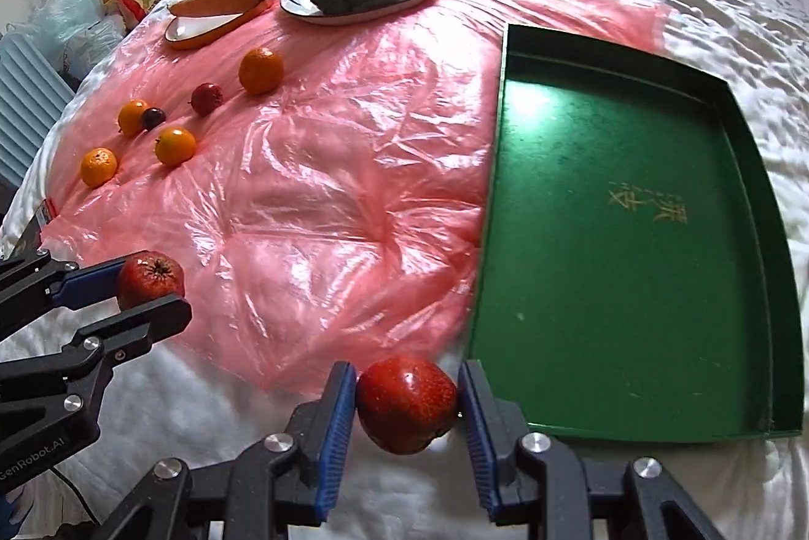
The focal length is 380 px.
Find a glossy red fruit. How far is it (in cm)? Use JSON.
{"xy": [405, 397], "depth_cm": 10.7}
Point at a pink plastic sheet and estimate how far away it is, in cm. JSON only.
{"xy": [323, 217], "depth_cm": 23.0}
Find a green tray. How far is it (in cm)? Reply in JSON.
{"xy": [637, 308], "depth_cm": 18.9}
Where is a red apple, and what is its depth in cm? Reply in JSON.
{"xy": [207, 97], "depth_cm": 29.3}
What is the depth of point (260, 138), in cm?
25.5
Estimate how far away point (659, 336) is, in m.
0.181
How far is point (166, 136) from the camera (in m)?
0.266
